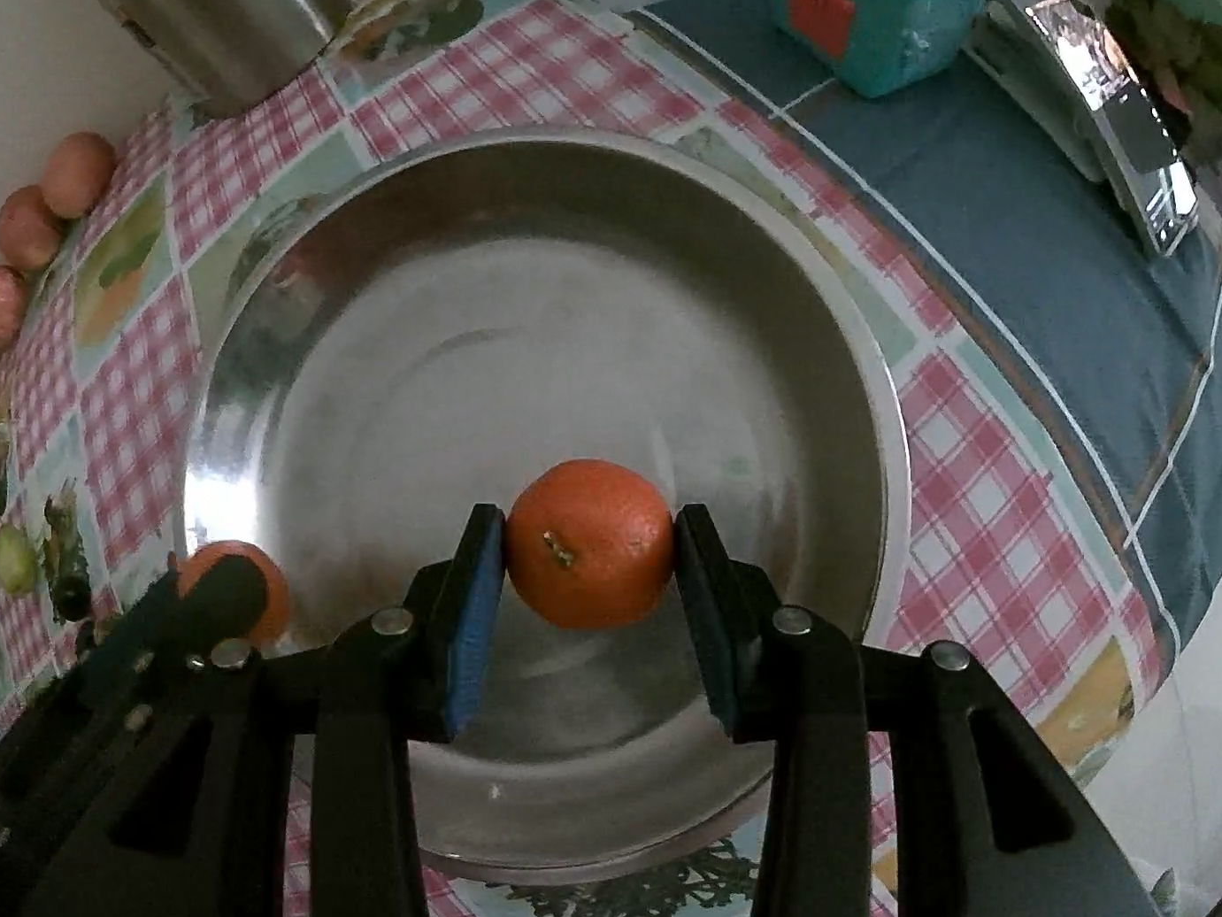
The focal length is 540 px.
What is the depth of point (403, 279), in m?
0.191
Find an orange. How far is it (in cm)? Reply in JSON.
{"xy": [588, 545], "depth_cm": 10.7}
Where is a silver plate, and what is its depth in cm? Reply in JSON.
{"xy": [505, 305], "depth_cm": 18.5}
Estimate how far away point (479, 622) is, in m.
0.089
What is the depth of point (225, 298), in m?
0.219
